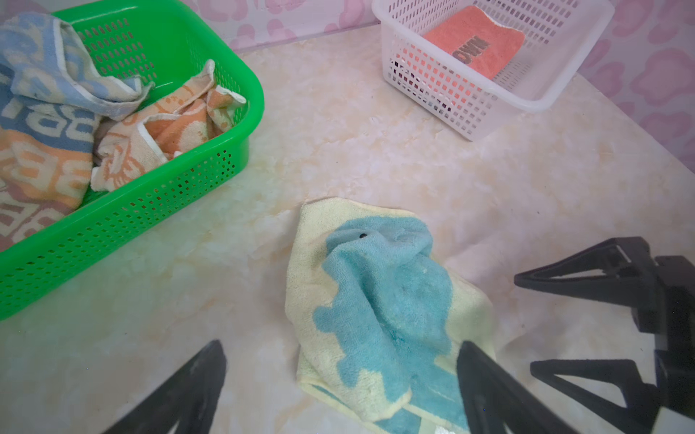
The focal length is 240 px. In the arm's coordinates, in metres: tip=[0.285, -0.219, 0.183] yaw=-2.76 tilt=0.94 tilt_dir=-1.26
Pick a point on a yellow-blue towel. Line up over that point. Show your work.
Yellow-blue towel: pixel (375, 300)
Where the gripper would land: (323, 353)
Offset right in the picture ≈ 0.050 m
Offset up in the picture ≈ 0.040 m
Picture right, in the arm's axes = (cos(yaw), sin(yaw)) = (cos(-2.76), sin(-2.76)) = (-0.928, -0.372)
Picture up, in the arm's axes = (-sin(yaw), cos(yaw)) = (0.372, -0.928)
Move = offset right * picture right + offset up * picture up = 0.050 * (-0.928, -0.372) + 0.040 * (0.372, -0.928) = (-0.032, -0.056) m
Goal = tip + move = (0.285, -0.219) + (-0.032, -0.056) = (0.253, -0.275) m
Distance to move = sqrt((-0.032)^2 + (-0.056)^2) = 0.064 m
Lined up to begin with (within 0.02 m)? 0.064 >= 0.02, so no
